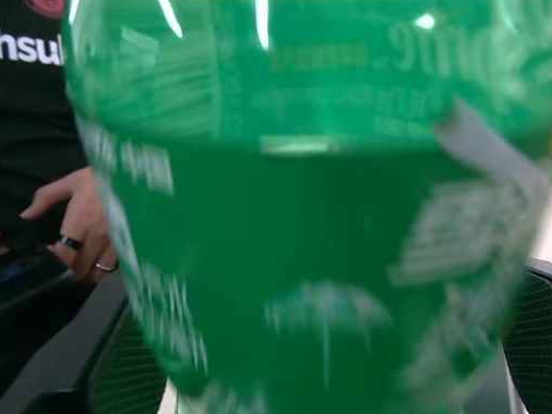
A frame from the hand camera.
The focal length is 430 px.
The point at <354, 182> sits 4.5 cm from the camera.
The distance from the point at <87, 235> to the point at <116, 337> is 41.8 cm.
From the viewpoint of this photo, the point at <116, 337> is 6.3 cm away.
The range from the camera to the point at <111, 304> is 6.7 cm.
